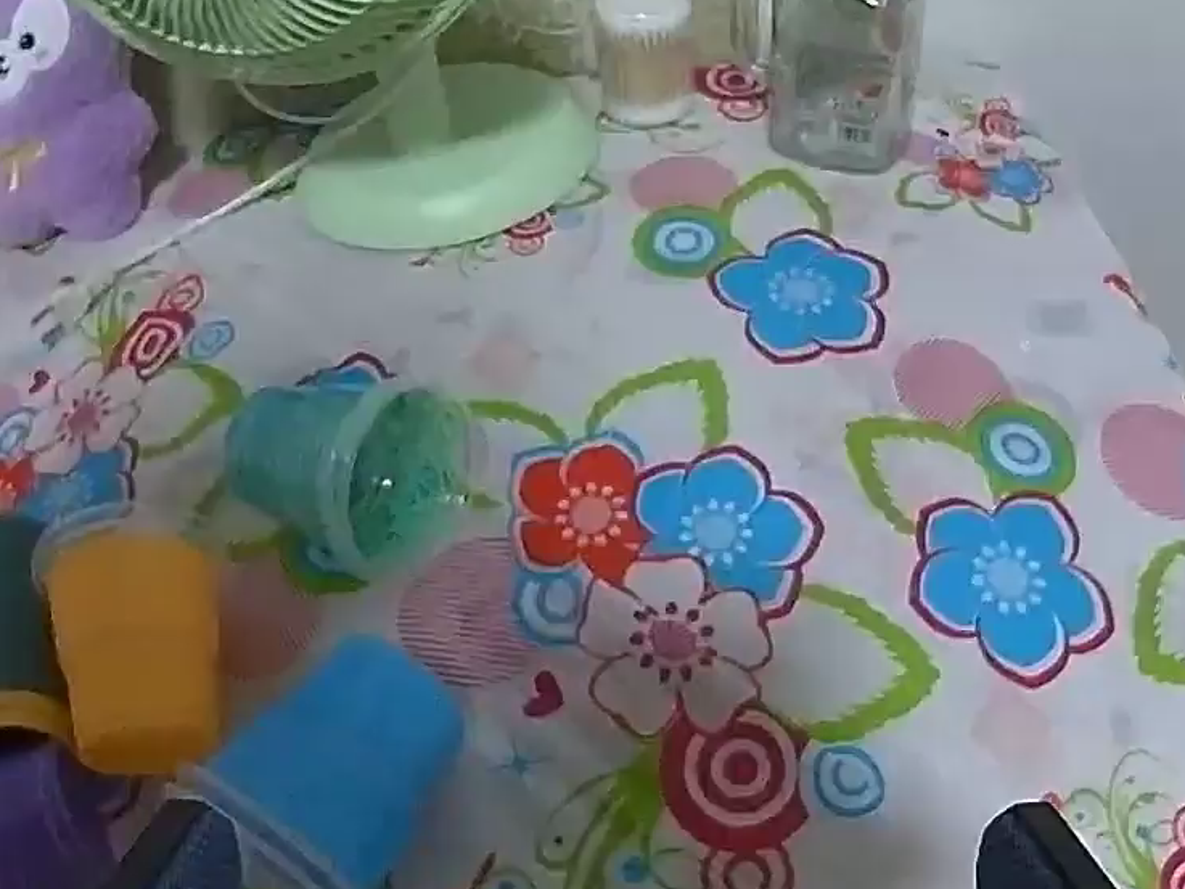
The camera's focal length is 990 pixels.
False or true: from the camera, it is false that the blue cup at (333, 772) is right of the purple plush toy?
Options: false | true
false
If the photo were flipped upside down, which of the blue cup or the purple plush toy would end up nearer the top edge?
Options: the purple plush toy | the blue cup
the blue cup
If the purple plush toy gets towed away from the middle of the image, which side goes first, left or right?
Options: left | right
left
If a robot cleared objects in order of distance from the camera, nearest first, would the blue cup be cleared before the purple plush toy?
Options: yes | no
yes
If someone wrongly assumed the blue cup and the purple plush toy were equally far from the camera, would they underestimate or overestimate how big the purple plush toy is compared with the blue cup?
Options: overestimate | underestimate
underestimate
